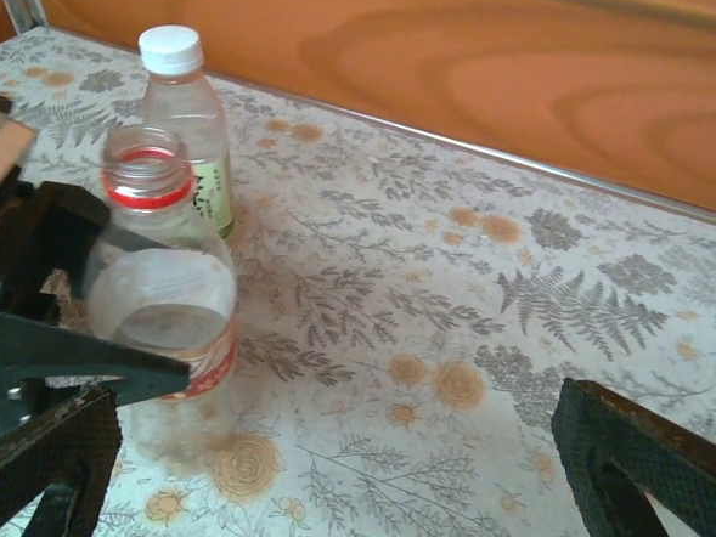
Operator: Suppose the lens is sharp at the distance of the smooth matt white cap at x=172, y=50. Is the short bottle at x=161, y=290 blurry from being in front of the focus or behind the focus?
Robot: in front of the focus
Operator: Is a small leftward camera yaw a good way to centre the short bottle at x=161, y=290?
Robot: yes
